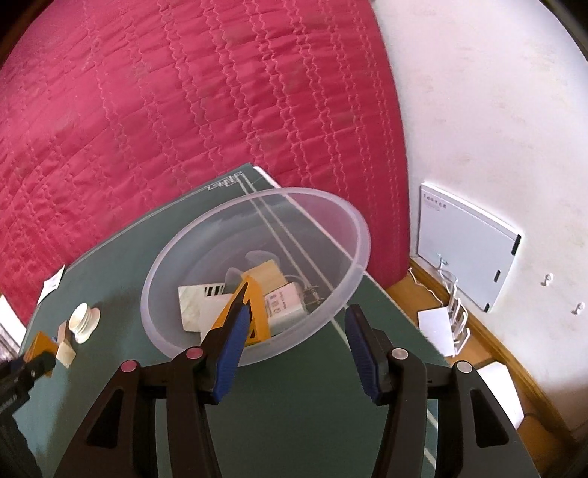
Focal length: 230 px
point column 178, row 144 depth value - 46.7 centimetres
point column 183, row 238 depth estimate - 26.2 centimetres
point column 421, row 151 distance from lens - 64.1 centimetres
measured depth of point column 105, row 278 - 31.1 centimetres
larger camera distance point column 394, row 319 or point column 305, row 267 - point column 305, row 267
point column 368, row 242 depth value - 17.4 centimetres
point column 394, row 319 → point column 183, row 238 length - 24.4 centimetres
